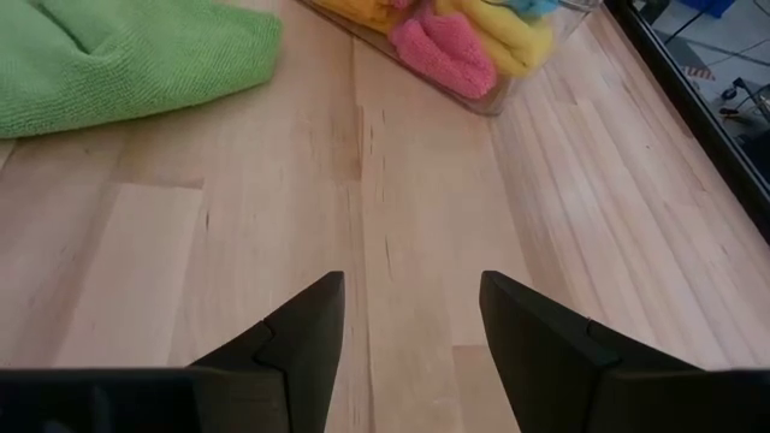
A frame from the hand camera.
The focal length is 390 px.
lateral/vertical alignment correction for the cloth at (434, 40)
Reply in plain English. Move the gripper 0.032 meters right and 0.080 meters up.
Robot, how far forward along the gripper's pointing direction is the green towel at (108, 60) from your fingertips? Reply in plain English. 0.116 meters.
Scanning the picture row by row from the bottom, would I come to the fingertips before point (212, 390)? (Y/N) N.
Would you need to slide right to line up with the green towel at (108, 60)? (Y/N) N
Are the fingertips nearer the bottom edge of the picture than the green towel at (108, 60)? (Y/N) Y.
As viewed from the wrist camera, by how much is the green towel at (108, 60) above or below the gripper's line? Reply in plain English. Just 0.062 meters up.
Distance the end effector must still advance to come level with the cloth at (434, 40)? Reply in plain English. 0.251 meters along the approach axis.
